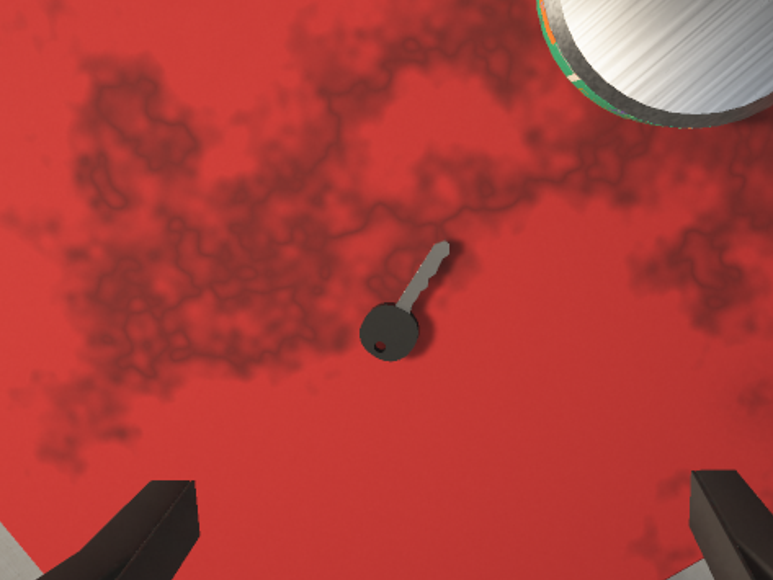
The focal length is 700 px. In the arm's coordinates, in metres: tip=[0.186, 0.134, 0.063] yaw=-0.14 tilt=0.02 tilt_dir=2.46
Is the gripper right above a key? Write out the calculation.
Key: at (397, 316)
Where the gripper would land: (464, 351)
Gap right in the picture ≈ -0.022 m
Gap up in the picture ≈ 0.014 m
Picture right, in the arm's axes = (cos(yaw), sin(yaw)) = (cos(-0.14), sin(-0.14)) = (0.990, -0.140)
Picture up, in the arm's axes = (-sin(yaw), cos(yaw)) = (0.140, 0.990)
Move = gap right × picture right + gap up × picture up = -0.022 × (0.990, -0.140) + 0.014 × (0.140, 0.990) = (-0.020, 0.017) m
Goal = tip + move = (0.186, 0.134) + (-0.020, 0.017) = (0.166, 0.151) m
Distance to move = √((-0.020)² + 0.017²) = 0.026 m
Lined up (within 0.02 m)? 0.026 ≥ 0.02, so no
